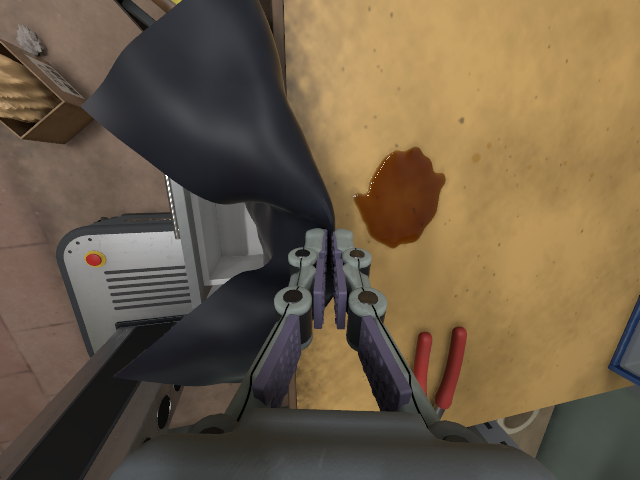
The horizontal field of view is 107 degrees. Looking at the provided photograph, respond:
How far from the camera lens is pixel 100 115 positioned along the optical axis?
0.118 meters

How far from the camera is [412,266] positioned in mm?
221

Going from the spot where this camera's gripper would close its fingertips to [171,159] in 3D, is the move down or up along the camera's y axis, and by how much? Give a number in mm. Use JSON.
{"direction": "up", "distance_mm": 54}

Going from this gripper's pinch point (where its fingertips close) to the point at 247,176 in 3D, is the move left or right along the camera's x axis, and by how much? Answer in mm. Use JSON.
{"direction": "left", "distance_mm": 45}

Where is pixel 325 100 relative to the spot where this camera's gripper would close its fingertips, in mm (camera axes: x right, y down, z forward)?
(-2, -109, 27)

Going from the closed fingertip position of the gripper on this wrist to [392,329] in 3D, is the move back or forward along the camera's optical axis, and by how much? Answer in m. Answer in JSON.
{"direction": "forward", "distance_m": 0.098}

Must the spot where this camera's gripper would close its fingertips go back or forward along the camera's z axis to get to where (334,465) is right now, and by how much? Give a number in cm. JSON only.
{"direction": "back", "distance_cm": 10.1}

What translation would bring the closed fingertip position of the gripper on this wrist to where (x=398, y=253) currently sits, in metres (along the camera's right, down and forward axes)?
(0.066, 0.001, 0.075)

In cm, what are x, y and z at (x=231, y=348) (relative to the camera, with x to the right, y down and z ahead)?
(-5.7, 7.0, 15.3)

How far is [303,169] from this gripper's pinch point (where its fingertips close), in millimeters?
53

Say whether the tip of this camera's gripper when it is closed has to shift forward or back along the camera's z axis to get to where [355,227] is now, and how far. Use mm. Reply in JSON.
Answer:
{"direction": "forward", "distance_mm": 59}

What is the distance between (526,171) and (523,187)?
14 millimetres

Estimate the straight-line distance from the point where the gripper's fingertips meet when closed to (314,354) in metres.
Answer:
0.132

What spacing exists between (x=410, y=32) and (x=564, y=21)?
13.3cm

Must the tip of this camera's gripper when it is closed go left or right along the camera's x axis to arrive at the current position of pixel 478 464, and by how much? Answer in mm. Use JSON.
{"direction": "right", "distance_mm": 20}

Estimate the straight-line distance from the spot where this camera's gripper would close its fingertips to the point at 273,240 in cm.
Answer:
7.1

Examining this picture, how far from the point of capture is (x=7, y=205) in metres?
0.753

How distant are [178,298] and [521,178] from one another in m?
0.806

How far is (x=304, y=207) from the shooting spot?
141 mm

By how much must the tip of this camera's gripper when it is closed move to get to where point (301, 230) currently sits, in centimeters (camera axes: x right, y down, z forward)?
(-1.9, -1.8, 3.2)
